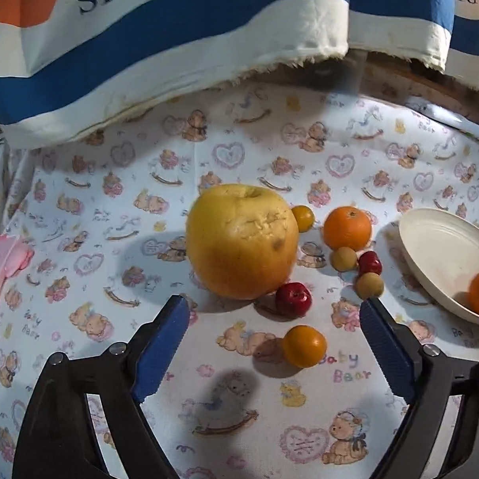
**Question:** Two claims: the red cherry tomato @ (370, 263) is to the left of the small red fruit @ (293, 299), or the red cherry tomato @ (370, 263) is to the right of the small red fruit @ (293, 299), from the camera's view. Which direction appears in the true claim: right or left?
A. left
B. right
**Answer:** B.

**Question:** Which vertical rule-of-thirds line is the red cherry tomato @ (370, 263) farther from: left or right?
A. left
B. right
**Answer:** A.

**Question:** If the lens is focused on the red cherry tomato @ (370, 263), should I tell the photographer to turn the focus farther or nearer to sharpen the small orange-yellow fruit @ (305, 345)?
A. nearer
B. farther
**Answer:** A.

